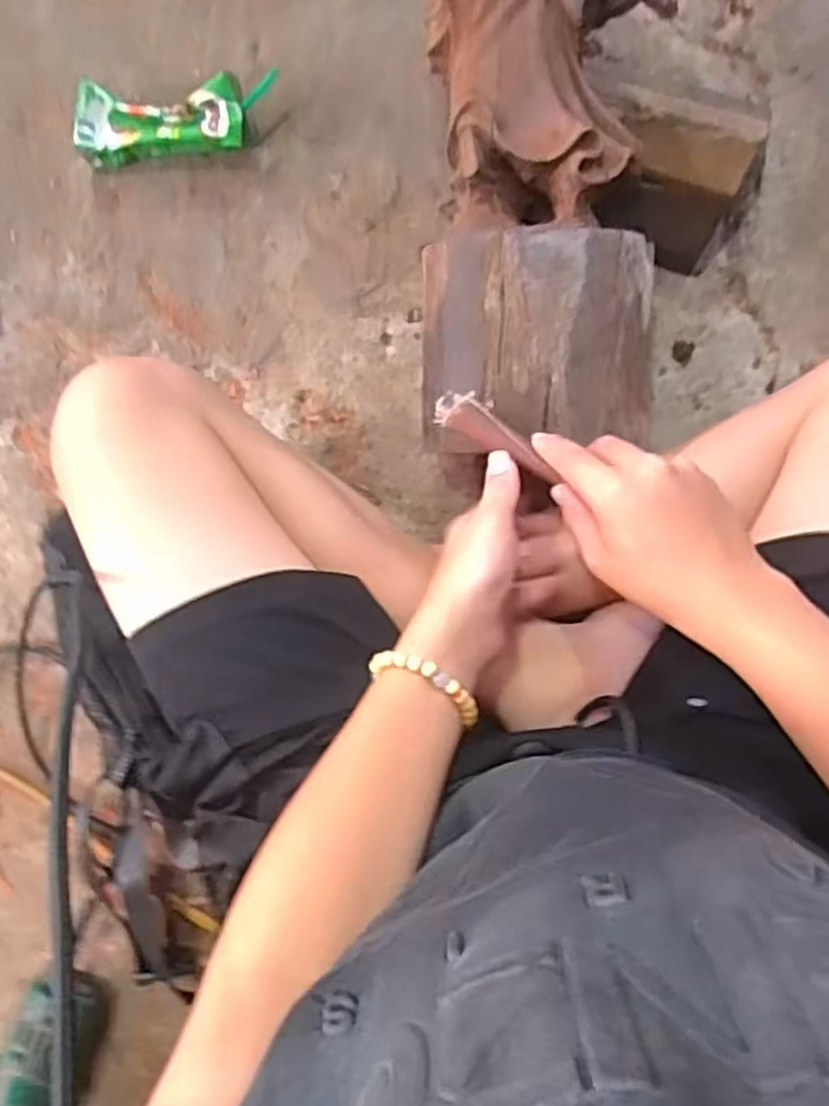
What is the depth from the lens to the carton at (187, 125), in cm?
54.3
